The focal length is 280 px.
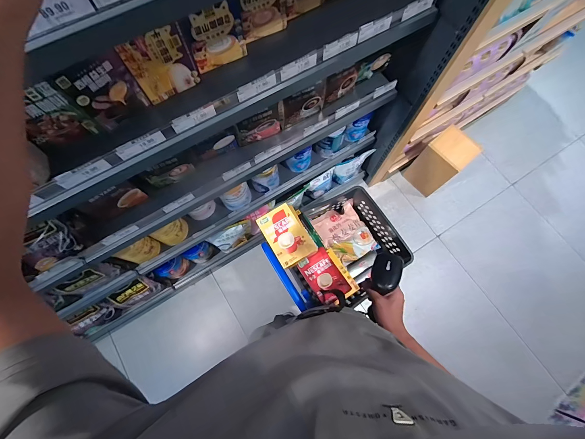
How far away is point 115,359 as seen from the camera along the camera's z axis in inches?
53.52

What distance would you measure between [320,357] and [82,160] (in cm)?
70.3

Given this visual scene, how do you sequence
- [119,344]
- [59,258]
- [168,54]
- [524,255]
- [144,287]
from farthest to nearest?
1. [524,255]
2. [119,344]
3. [144,287]
4. [59,258]
5. [168,54]

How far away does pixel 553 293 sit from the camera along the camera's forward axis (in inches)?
58.74

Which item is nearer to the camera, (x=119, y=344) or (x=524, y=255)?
(x=119, y=344)

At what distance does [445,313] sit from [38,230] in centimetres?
176.3

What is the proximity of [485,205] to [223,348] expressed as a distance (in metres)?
1.69

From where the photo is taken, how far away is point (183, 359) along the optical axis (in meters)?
1.44

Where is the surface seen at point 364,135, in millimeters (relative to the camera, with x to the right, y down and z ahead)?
(325, -380, 1258)

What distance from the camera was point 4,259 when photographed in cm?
22.0

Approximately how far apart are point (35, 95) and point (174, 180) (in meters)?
0.41

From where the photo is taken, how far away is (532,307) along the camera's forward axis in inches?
59.33

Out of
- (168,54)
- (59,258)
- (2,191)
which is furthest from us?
(59,258)

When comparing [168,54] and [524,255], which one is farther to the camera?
[524,255]

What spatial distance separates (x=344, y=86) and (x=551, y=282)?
155.6cm

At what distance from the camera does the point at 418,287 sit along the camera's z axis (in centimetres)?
158.8

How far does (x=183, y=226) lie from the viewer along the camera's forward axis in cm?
113.1

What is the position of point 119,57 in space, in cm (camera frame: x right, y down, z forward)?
(-32.6, -30.5, 52.3)

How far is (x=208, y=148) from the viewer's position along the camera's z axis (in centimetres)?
87.0

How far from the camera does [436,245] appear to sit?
5.128ft

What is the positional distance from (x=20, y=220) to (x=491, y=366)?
1.82m

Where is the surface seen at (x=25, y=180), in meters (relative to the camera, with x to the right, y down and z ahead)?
(-0.235, -0.035, 0.245)

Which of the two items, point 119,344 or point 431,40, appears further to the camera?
point 119,344
